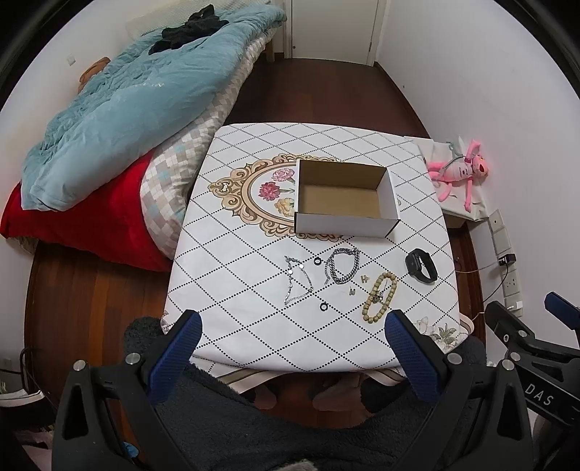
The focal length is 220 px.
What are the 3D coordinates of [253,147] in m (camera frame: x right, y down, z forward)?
(-0.092, -0.239, 0.496)

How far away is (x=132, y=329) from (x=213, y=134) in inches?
21.37

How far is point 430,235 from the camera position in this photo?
40.7 centimetres

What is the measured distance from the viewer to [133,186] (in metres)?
0.395

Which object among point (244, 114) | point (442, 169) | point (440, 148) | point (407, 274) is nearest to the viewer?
point (407, 274)

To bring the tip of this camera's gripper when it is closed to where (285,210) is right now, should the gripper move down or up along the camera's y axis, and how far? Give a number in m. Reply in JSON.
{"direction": "up", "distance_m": 0.104}

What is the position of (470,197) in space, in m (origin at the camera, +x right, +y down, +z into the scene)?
(0.762, -0.209, 0.709)

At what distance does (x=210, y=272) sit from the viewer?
0.375 meters

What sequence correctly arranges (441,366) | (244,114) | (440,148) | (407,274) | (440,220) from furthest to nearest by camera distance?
(244,114)
(440,148)
(440,220)
(407,274)
(441,366)

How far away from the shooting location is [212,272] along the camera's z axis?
375 millimetres

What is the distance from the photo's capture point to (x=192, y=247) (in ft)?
1.287

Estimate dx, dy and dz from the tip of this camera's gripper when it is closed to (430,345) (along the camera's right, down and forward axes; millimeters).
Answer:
(58, 7, -58)

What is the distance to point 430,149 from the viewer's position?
834mm

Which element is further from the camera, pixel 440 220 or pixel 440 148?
pixel 440 148

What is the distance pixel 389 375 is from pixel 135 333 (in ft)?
1.594

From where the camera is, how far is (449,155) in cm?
81.6

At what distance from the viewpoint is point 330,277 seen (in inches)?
14.73

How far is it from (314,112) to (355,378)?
1415 mm

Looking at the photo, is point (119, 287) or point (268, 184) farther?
point (119, 287)

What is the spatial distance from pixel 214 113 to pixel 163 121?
0.680 ft

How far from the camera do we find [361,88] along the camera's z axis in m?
1.407

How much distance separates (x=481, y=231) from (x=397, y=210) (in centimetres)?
76.5

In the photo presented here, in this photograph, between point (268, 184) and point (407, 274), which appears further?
point (268, 184)

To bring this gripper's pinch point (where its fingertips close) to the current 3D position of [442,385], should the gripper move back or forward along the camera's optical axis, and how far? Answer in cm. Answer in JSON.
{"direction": "back", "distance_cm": 7.6}

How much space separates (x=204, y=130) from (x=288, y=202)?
353mm

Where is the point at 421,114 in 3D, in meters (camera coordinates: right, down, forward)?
(0.866, -0.878, 1.107)

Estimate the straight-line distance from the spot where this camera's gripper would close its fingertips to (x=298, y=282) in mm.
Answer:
241
